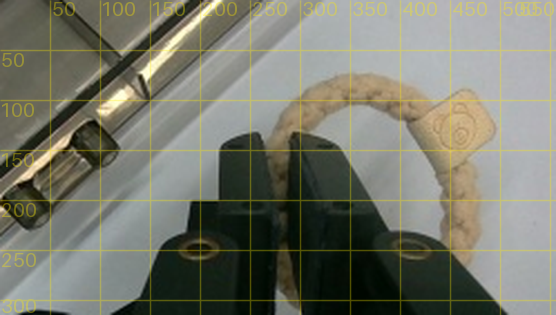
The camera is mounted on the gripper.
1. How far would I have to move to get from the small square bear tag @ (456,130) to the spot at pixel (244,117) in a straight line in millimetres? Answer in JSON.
{"value_mm": 72}
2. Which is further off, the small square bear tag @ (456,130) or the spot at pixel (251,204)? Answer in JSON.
{"value": "small square bear tag @ (456,130)"}
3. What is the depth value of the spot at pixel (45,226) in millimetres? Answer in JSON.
{"value_mm": 145}
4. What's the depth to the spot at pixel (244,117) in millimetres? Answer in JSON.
{"value_mm": 161}
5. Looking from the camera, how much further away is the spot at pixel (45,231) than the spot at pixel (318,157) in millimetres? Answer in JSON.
{"value_mm": 48}
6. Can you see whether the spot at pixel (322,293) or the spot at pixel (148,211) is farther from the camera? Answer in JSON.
{"value": "spot at pixel (148,211)"}
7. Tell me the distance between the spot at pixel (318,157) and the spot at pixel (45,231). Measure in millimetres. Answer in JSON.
{"value_mm": 96}
